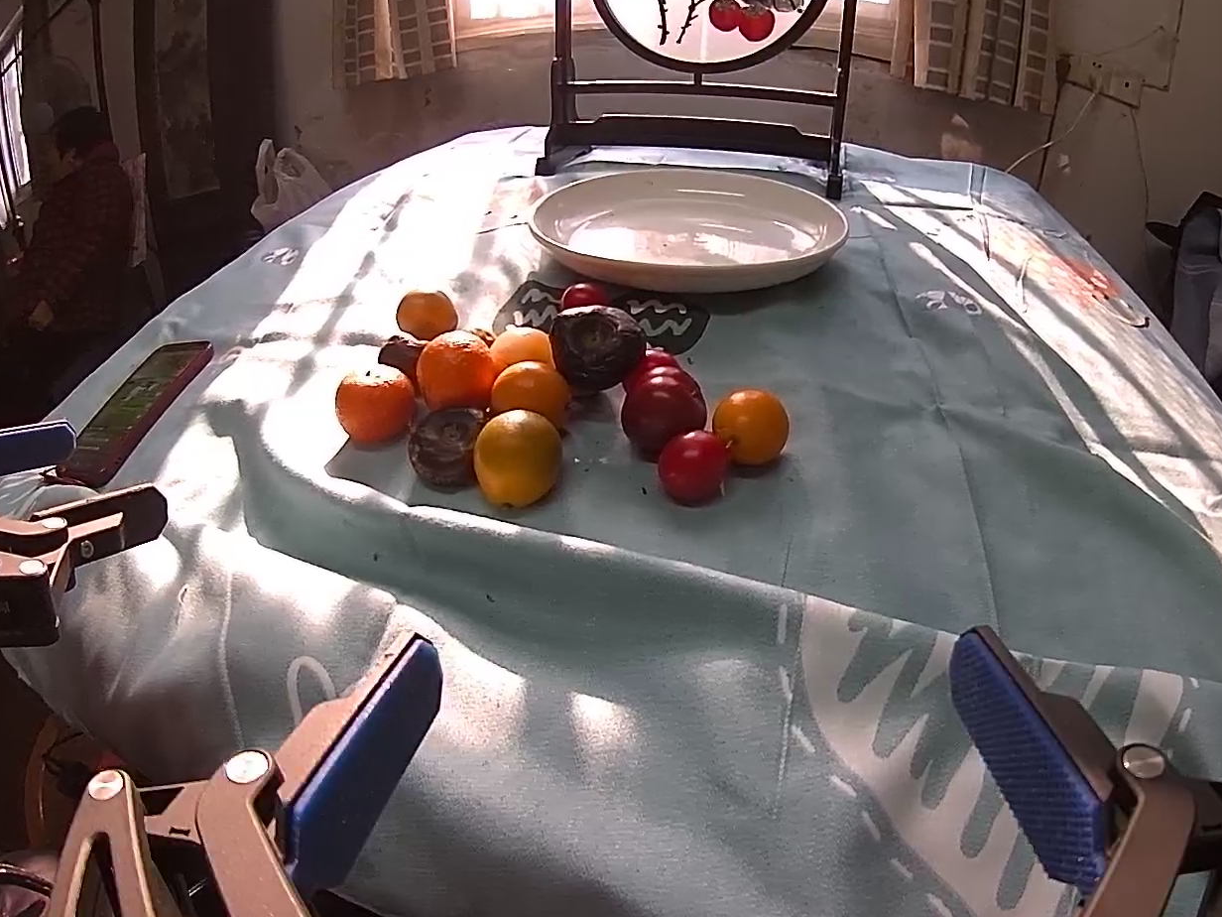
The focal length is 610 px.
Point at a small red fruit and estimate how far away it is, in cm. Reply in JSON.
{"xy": [693, 464], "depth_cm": 25.9}
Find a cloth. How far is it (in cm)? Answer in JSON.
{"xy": [698, 783], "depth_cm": 15.6}
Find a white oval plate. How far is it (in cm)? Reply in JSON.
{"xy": [649, 227], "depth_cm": 50.5}
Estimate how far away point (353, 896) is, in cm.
12.0
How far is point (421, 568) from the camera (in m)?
0.222
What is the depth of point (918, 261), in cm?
45.9
